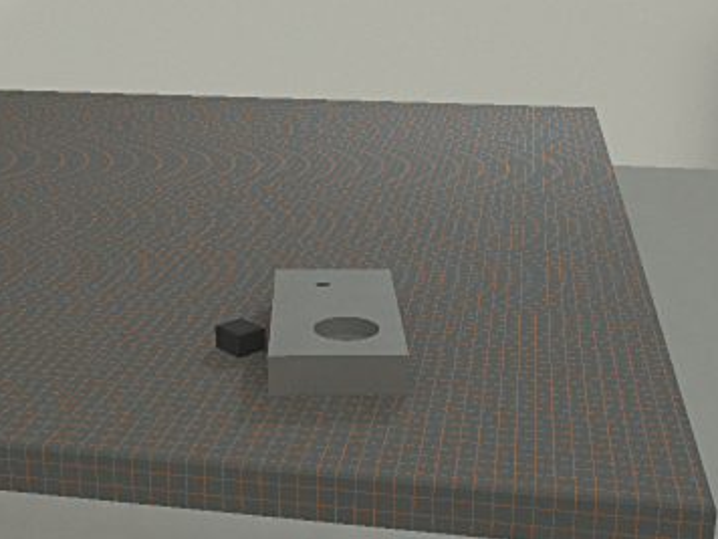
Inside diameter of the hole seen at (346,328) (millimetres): 42 mm
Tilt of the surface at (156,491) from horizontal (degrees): 90 degrees
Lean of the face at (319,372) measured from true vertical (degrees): 0 degrees
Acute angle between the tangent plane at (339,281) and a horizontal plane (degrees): 0 degrees
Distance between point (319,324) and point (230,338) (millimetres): 59 mm
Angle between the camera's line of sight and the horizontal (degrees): 18 degrees
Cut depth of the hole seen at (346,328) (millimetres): 12 mm
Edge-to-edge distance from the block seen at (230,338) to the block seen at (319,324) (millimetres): 4 mm
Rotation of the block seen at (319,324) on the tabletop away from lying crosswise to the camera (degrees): 88 degrees
